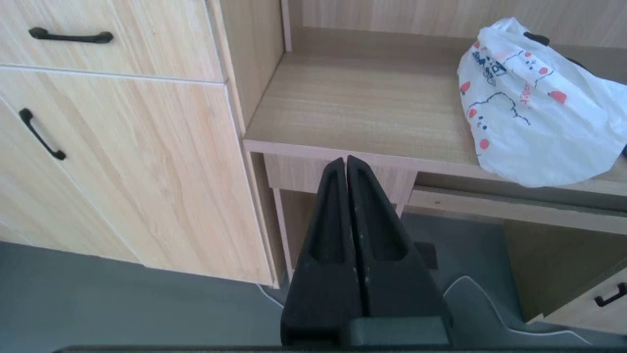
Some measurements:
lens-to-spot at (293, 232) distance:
0.835 m
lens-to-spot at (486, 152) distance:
0.489 m
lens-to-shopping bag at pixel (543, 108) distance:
0.439 m
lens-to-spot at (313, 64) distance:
0.675 m
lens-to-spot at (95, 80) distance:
0.490 m
